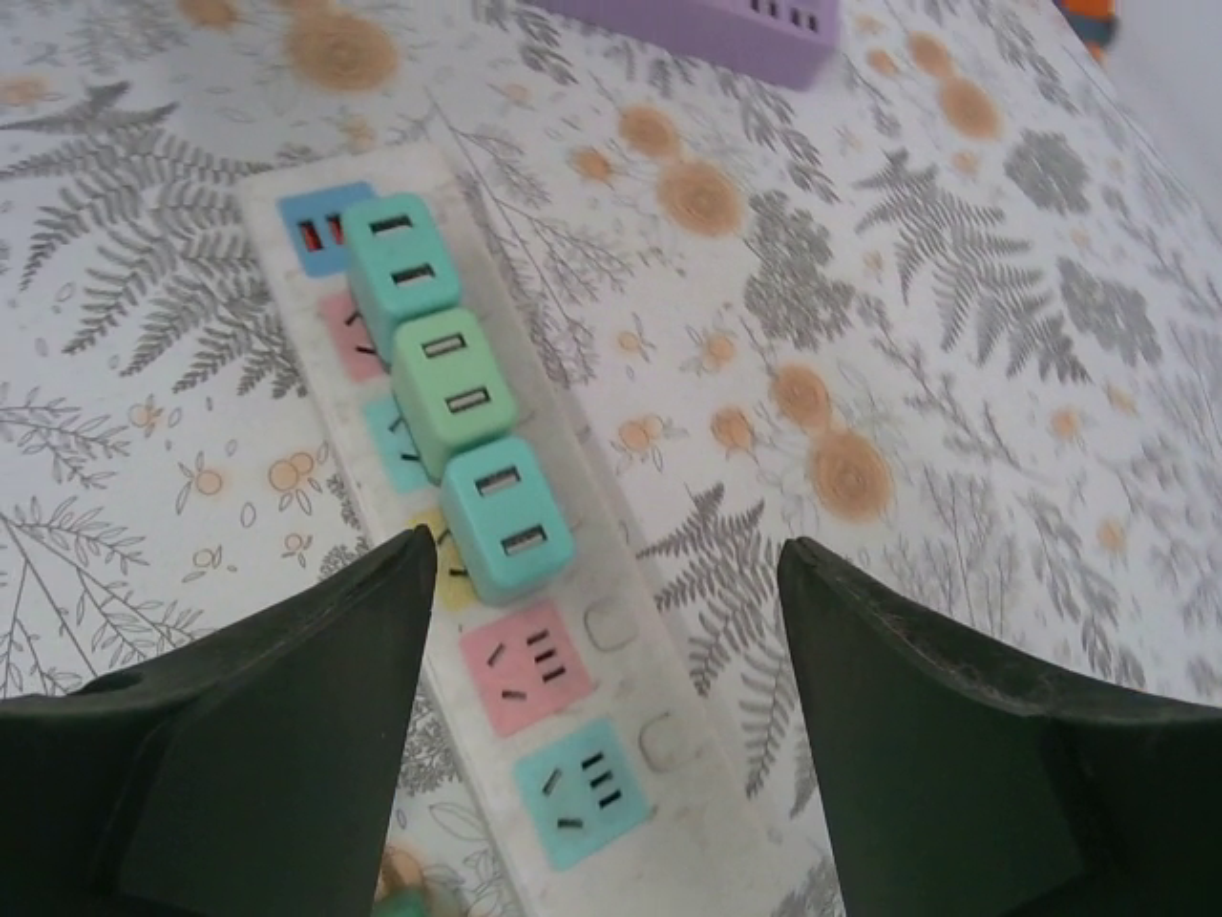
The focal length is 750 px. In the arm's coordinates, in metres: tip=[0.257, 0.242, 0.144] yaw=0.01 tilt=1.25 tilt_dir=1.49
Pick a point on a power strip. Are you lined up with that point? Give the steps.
Power strip: at (608, 793)
Going straight down, the gripper lands at: (524, 626)
Offset right in the picture ≈ 0.029 m
Offset up in the picture ≈ -0.049 m
Picture right, in the arm's axes = (cos(yaw), sin(yaw)) = (cos(0.01), sin(0.01)) = (1.000, 0.010)
Picture up, in the arm's axes = (-sin(yaw), cos(yaw)) = (-0.010, 1.000)
Move = offset right × picture right + offset up × picture up = 0.029 × (1.000, 0.010) + (-0.049) × (-0.010, 1.000) = (0.029, -0.049) m
Target = tip + move = (0.257, 0.242) + (0.029, -0.049) = (0.286, 0.193) m
Distance to move = √(0.029² + (-0.049)²) = 0.057 m
Lined up (within 0.02 m)? 0.057 ≥ 0.02, so no
